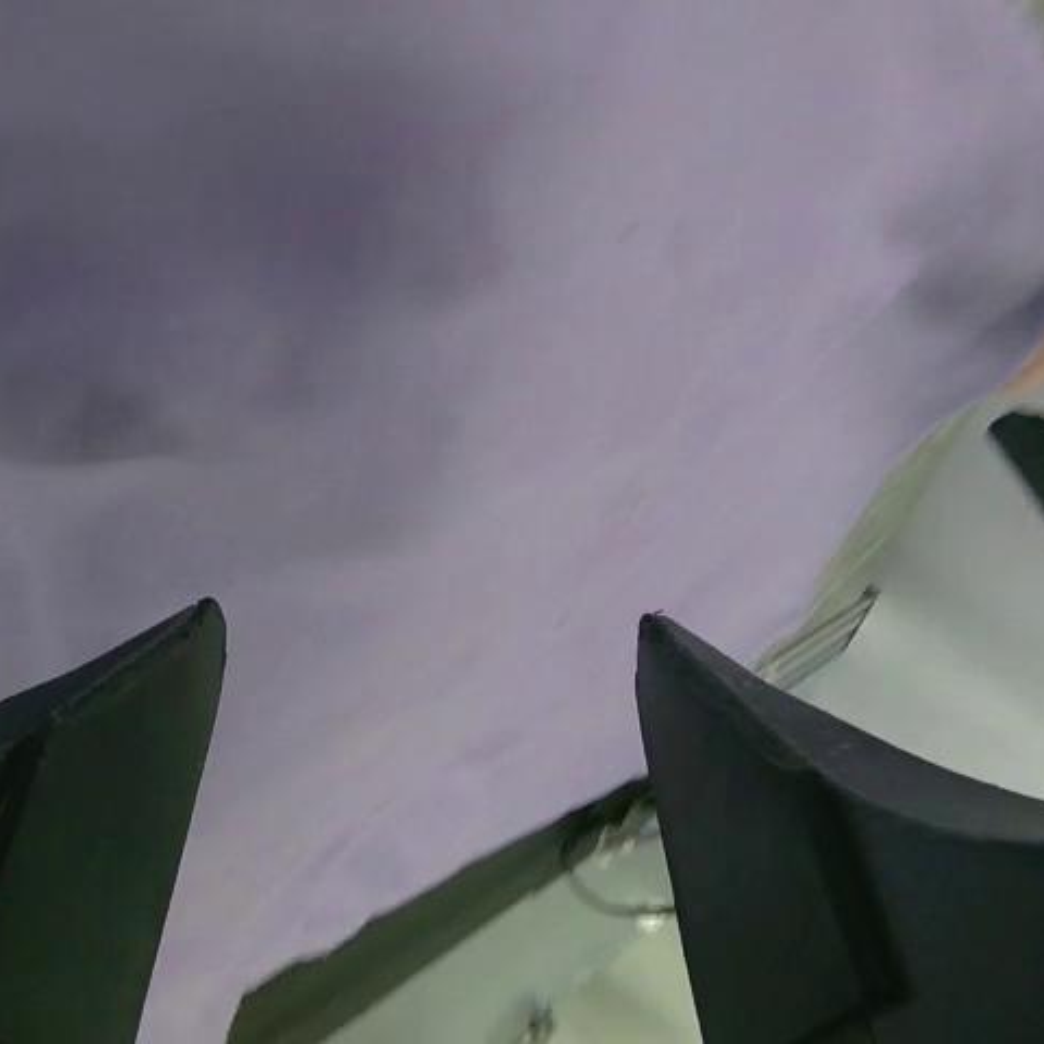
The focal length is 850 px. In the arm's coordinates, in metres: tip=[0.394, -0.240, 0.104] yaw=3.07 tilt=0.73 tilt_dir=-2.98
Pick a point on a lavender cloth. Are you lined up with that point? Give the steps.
Lavender cloth: pixel (449, 336)
Going straight down, the gripper lands at: (194, 412)
Offset right in the image: about 0.076 m
Offset up in the image: about -0.007 m (measured parallel to the ground, though from here the point appears above the landing spot)
Image right, in the arm's axes = (cos(yaw), sin(yaw)) = (cos(3.07), sin(3.07)) = (-0.997, 0.072)
Image up, in the arm's axes = (-sin(yaw), cos(yaw)) = (-0.072, -0.997)
Move = offset right * image right + offset up * image up = 0.076 * (-0.997, 0.072) + (-0.007) * (-0.072, -0.997) = (-0.075, 0.012) m
Target = tip + move = (0.394, -0.240) + (-0.075, 0.012) = (0.319, -0.228) m
Distance to move = sqrt((-0.075)^2 + 0.012^2) = 0.076 m
Lined up (within 0.02 m)? 0.076 >= 0.02, so no
